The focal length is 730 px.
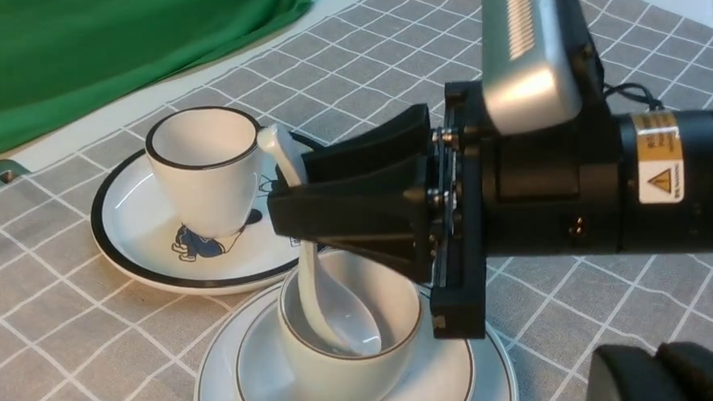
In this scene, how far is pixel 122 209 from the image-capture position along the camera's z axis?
0.544 m

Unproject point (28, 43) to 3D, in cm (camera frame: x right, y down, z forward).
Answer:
(-27.3, -13.1, 61.6)

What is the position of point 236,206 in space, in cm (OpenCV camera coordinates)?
(-8.4, 0.4, 50.9)

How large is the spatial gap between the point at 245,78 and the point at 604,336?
1.418 feet

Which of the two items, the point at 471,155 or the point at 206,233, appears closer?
the point at 471,155

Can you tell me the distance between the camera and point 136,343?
46.0 centimetres

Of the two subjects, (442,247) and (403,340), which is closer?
(442,247)

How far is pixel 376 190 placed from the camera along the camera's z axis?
0.294 m

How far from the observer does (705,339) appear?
18.39 inches

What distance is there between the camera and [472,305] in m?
0.254

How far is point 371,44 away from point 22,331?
467 millimetres

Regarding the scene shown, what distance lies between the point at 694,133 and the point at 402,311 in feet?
0.545

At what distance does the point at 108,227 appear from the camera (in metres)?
0.520

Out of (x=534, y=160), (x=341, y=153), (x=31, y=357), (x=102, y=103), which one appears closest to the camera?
(x=534, y=160)

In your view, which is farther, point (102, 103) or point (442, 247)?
point (102, 103)

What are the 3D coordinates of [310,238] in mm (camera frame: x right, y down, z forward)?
(-20, 17, 321)

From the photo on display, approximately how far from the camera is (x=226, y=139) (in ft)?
1.699

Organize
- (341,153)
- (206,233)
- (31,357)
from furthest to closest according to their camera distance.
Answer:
1. (206,233)
2. (31,357)
3. (341,153)

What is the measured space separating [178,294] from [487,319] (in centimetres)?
20.9

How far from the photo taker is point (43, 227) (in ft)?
1.802

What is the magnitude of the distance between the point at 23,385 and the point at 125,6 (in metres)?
0.375

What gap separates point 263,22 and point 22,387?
0.497 m

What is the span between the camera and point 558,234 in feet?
0.930
